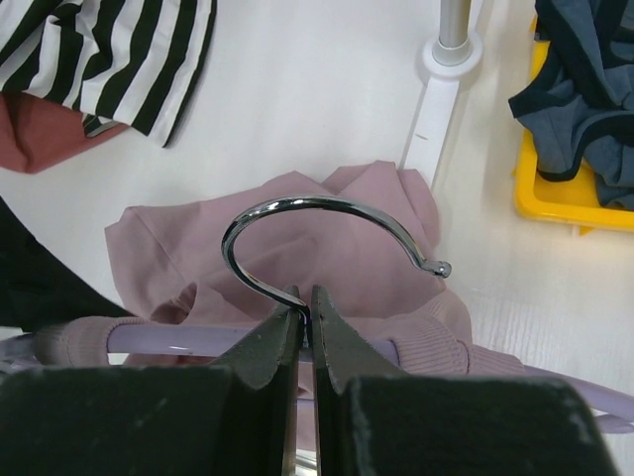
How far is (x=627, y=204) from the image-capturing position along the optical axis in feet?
1.022

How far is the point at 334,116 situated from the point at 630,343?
329mm

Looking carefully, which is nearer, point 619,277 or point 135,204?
point 619,277

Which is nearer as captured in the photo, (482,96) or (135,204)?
(482,96)

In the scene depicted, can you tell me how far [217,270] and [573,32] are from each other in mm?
355

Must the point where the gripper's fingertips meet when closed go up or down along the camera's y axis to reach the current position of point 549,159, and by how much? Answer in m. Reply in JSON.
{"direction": "up", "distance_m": 0.083}

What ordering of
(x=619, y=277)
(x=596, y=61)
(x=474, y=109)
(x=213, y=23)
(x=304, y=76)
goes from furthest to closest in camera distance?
(x=213, y=23), (x=304, y=76), (x=474, y=109), (x=619, y=277), (x=596, y=61)

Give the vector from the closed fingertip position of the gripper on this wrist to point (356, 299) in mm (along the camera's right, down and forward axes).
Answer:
(37, 29, 178)

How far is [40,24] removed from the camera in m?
0.372

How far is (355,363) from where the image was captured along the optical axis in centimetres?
8.0

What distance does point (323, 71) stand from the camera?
1.379 ft

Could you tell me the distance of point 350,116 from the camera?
0.402 meters

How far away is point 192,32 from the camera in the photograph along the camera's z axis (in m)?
0.461

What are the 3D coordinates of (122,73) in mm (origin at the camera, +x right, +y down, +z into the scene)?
(-205, -176, 405)

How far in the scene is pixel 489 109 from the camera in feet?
1.217

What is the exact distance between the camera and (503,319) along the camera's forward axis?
0.329 m

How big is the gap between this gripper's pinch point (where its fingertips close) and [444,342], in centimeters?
5.9

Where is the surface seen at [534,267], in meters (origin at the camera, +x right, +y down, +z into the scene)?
(0.188, 0.022, 0.333)

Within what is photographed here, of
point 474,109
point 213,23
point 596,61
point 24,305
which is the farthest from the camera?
point 213,23

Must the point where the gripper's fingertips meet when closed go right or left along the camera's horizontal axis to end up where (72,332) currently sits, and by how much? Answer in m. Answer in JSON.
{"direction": "left", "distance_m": 0.100}

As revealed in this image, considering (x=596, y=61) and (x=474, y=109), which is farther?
(x=474, y=109)

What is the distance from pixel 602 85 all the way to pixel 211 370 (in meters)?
0.369

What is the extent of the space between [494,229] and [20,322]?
1.131ft

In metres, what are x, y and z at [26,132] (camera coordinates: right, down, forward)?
(-0.346, -0.129, 0.456)

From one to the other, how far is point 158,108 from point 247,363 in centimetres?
42.3

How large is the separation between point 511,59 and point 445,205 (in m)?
0.163

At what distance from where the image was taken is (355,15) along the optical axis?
1.400 feet
